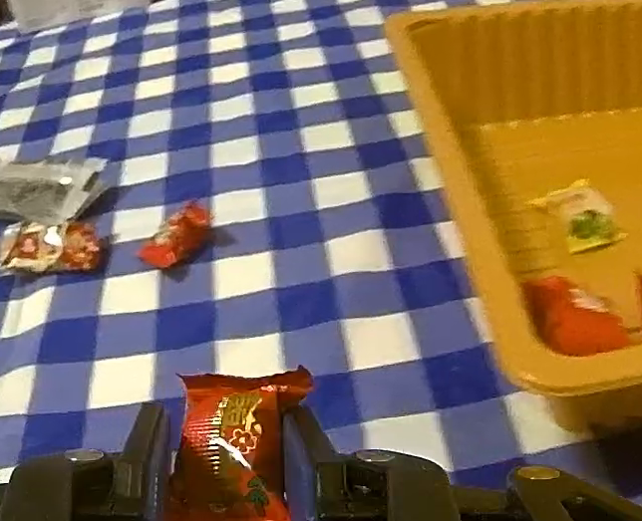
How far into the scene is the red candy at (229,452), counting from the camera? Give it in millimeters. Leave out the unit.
134

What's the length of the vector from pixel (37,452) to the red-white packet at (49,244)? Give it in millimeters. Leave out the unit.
126

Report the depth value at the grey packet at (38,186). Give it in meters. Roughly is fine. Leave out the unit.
0.40

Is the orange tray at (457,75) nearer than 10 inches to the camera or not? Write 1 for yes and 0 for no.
0

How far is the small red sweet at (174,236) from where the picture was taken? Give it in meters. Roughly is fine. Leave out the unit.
0.36

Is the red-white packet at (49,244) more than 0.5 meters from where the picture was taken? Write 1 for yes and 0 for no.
0

